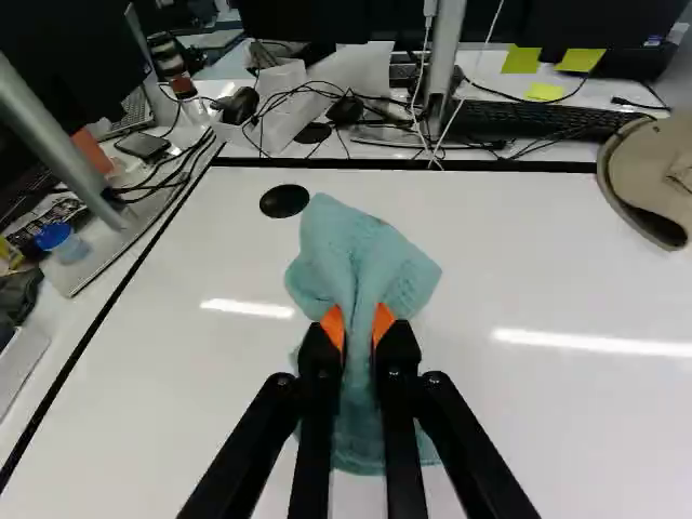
* **farthest of the black disc seen at (284,202) and the green towel seen at (362,266):** The black disc
* **line length the black disc seen at (284,202) to the green towel seen at (362,266):** 0.340 m
* **pixel (347,162) depth (from camera):** 0.512 m
* **pixel (620,189) depth (from camera):** 0.415 m
* **pixel (507,281) depth:** 0.341 m
* **pixel (500,209) camera depth:** 0.418 m
* **nearest pick (pixel (540,372), pixel (384,320)):** Pixel (384,320)
* **pixel (263,293) depth value:** 0.345 m
